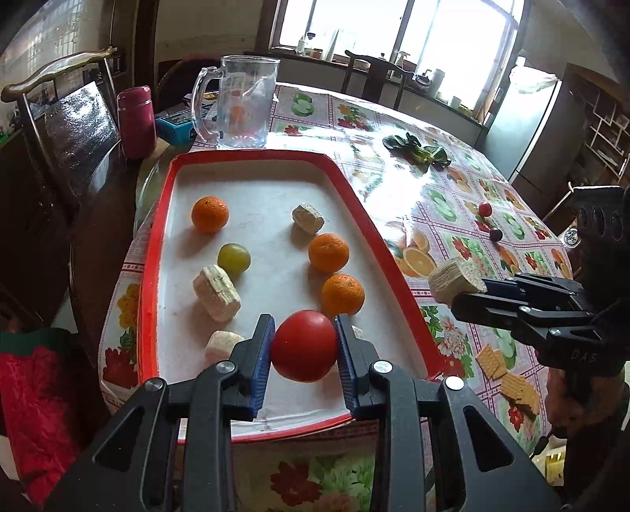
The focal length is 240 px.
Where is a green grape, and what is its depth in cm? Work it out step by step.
Pixel: (234, 258)
Opposite edges: (221, 247), (245, 271)
Span in pixels = √((245 - 221)² + (271 - 247)²) = 34 px
True span ≈ 2.8 cm
Distance from the camera = focal length · true span / span in pixels = 240 · 2.8 / 34 = 19.8 cm
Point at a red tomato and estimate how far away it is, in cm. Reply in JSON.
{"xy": [304, 345], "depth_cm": 10.1}
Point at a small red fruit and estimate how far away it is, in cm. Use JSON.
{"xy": [484, 208], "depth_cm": 38.4}
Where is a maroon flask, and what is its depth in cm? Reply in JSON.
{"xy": [137, 123], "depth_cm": 30.0}
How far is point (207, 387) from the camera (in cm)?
6.8
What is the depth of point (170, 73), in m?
1.165
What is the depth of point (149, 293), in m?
0.152
